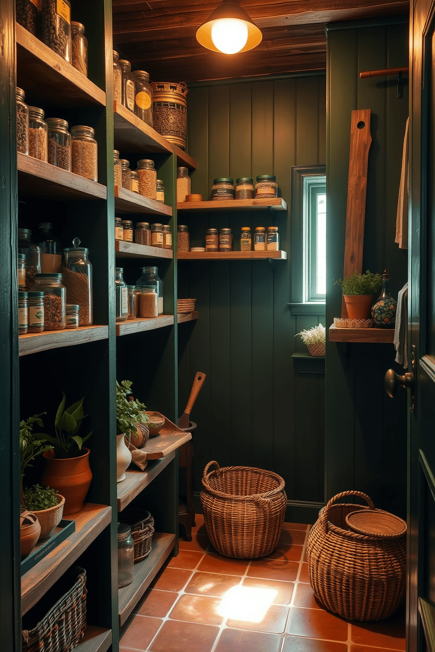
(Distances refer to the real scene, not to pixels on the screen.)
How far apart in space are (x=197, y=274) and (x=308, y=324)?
74cm

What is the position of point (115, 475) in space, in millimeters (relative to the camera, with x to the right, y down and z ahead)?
(-358, 528, 1914)

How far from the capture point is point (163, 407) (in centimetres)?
278

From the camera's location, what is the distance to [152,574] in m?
2.41

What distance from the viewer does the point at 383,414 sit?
8.39 feet

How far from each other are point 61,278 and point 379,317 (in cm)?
136

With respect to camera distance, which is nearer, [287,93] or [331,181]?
[331,181]

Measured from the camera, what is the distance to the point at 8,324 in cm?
103

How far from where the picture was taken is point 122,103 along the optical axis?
2.18m

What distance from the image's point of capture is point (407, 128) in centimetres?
221

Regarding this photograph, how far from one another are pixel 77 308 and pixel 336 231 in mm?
1409

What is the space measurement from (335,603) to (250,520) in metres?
0.57

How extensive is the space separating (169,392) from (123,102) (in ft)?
4.50

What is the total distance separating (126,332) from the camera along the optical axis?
2.12m

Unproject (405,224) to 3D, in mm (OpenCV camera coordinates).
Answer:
(731, -394, 2107)

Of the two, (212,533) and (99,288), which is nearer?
(99,288)

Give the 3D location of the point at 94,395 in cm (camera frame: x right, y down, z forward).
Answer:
(-42, 24, 187)

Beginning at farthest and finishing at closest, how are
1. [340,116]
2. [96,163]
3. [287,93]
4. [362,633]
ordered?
[287,93] → [340,116] → [362,633] → [96,163]

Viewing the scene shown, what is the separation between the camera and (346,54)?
252 cm

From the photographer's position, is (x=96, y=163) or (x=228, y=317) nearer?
(x=96, y=163)

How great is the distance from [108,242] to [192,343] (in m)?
1.60

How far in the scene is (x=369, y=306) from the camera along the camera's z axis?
2.42 metres

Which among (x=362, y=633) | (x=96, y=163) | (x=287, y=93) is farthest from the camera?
(x=287, y=93)
